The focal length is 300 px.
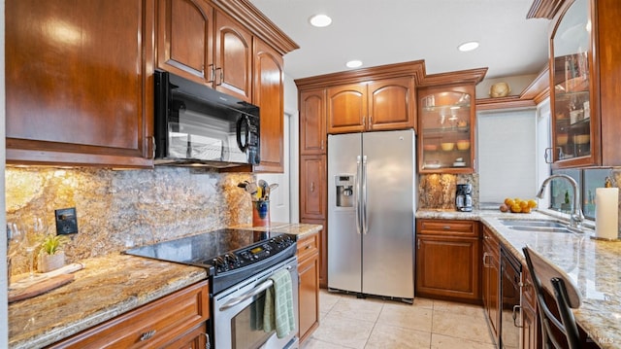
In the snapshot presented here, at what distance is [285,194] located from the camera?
351cm

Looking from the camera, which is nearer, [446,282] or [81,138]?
[81,138]

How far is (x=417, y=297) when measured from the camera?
3146 millimetres

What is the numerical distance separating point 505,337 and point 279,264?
5.07ft

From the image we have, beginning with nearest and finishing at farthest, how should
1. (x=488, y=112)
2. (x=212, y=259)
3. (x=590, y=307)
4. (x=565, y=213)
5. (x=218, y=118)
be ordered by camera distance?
(x=590, y=307) → (x=212, y=259) → (x=218, y=118) → (x=565, y=213) → (x=488, y=112)

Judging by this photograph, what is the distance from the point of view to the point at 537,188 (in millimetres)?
3381

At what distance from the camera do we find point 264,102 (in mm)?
2246

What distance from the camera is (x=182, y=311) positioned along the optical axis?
1180 millimetres

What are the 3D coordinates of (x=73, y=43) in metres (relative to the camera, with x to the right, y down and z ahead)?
(-0.88, -0.48, 1.10)

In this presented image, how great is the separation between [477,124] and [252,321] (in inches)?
132

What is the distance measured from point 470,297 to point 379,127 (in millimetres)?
1924

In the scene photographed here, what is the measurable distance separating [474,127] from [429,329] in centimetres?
215

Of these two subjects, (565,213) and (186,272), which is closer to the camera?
(186,272)

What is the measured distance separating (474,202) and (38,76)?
3879 millimetres

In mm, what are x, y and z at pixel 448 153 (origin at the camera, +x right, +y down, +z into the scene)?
(1597, -247, 3447)

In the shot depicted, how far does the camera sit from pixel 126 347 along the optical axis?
0.97 meters

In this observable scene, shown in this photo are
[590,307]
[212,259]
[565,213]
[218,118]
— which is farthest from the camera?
[565,213]

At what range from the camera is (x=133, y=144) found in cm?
131

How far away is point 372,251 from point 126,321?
99.2 inches

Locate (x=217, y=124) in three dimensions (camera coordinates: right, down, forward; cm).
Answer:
(-53, -29, 172)

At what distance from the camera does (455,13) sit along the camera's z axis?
211cm

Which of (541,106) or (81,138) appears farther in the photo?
(541,106)

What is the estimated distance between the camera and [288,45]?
96.0 inches
